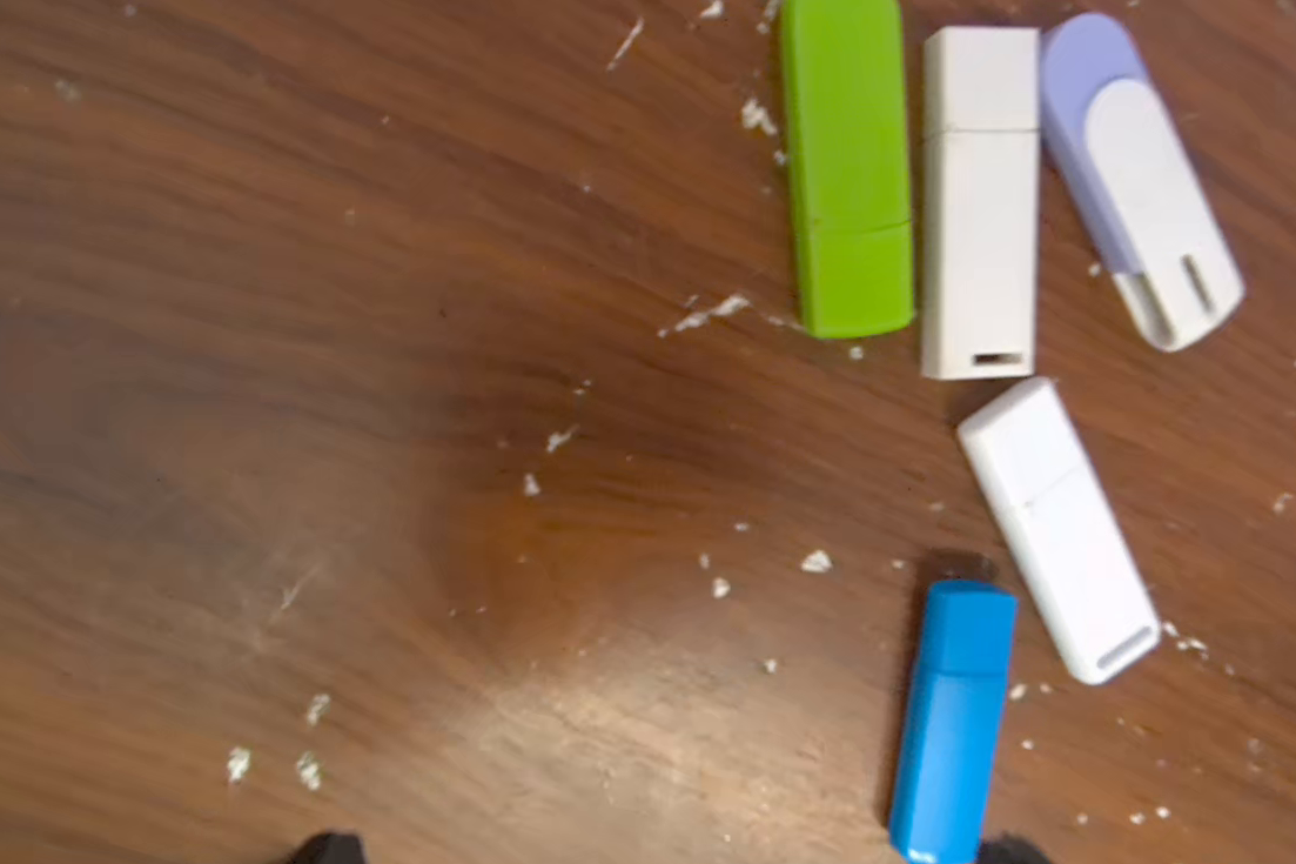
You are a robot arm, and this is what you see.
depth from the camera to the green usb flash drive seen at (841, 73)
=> Close to 12.8cm.
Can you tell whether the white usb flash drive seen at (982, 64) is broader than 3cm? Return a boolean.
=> false
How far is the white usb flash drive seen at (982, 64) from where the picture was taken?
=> Around 13.4cm.
